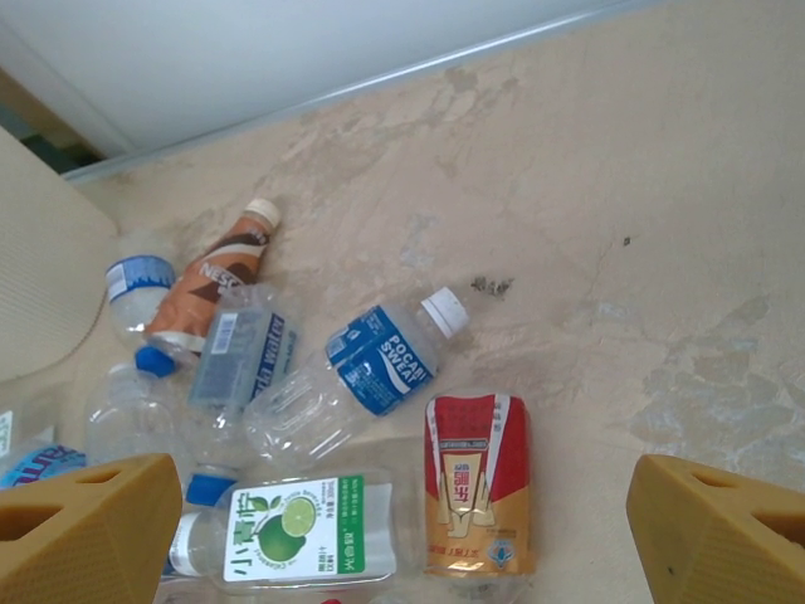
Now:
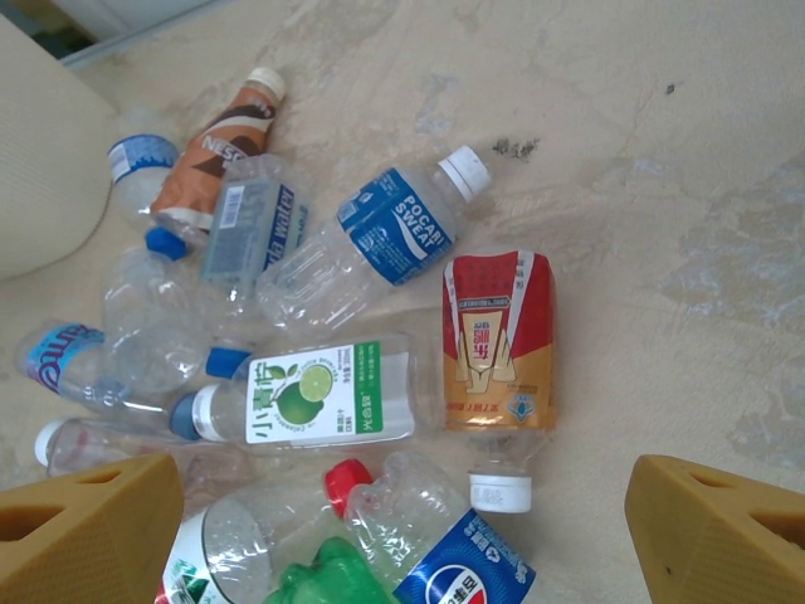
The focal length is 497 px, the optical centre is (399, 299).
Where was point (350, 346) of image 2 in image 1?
[334, 479]
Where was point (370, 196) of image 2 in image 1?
[357, 334]
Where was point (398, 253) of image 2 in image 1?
[382, 388]
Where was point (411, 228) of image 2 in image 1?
[396, 365]
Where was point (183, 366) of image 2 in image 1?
hidden
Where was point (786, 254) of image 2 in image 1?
[739, 399]
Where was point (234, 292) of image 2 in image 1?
[222, 420]
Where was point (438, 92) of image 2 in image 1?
[421, 230]
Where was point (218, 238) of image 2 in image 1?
[209, 363]
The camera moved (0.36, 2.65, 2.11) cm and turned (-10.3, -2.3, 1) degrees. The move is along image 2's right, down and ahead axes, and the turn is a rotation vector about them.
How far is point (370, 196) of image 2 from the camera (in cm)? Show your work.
In image 1: (357, 334)
Lens distortion: small
Corrected for the turn = (357, 334) rotated by (10.3, 2.3, -1) degrees = (377, 245)
Parallax in y = 245 - 196 = 49 px
Pixels from centre = 245 - 299 = -54 px
Depth = (focal length * move down - pixels from centre * move ahead) / parallax = (497 * 2.65 - (-54) * 2.11) / 49 = (1317.05 - (-113.94)) / 49 = 1430.99 / 49 = 29.2 cm
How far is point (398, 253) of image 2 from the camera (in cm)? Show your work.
In image 1: (382, 388)
Lens distortion: small
Corrected for the turn = (382, 388) rotated by (10.3, 2.3, -1) degrees = (403, 298)
Parallax in y = 298 - 253 = 45 px
Pixels from centre = 298 - 299 = -1 px
Depth = (focal length * move down - pixels from centre * move ahead) / parallax = (497 * 2.65 - (-1) * 2.11) / 45 = (1317.05 - (-2.11)) / 45 = 1319.16 / 45 = 29.3 cm
